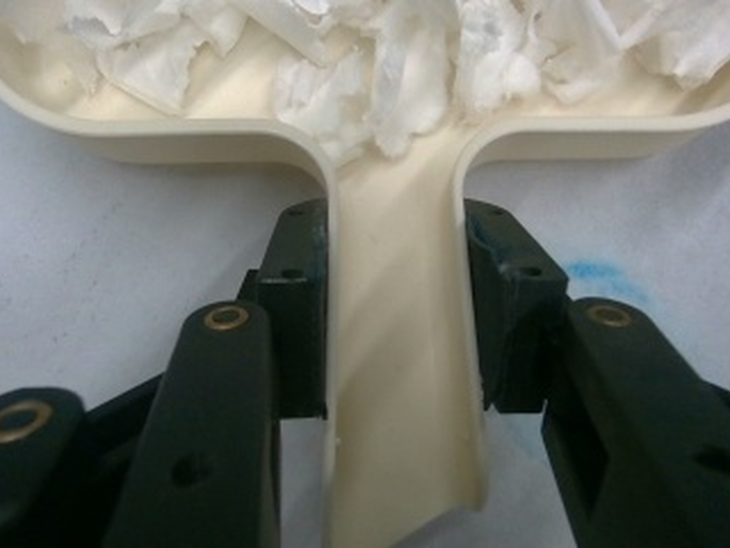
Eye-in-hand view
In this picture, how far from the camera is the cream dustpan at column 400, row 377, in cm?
9.3 cm
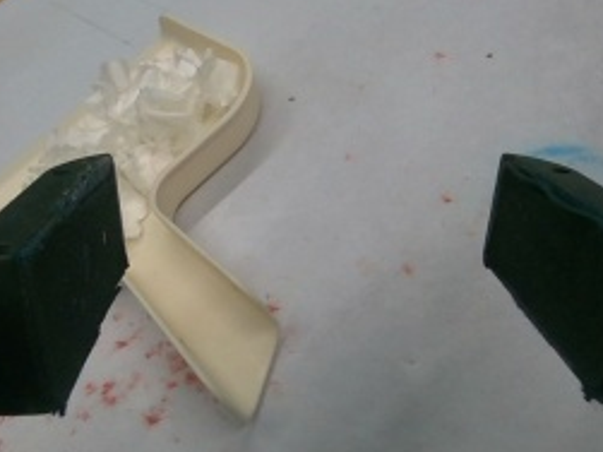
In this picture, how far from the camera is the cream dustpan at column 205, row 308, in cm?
17.9 cm
